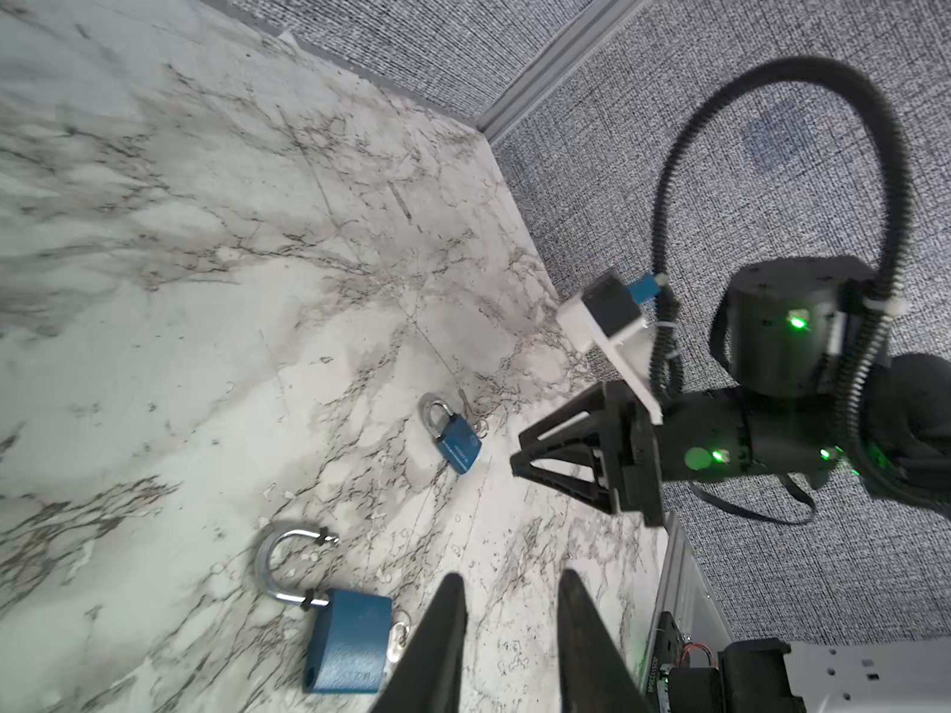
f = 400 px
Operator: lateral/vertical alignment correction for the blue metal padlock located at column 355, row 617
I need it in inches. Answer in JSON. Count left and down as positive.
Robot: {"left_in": 3.3, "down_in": 5.1}
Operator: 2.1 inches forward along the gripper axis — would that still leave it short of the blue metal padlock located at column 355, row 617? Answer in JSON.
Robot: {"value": true}
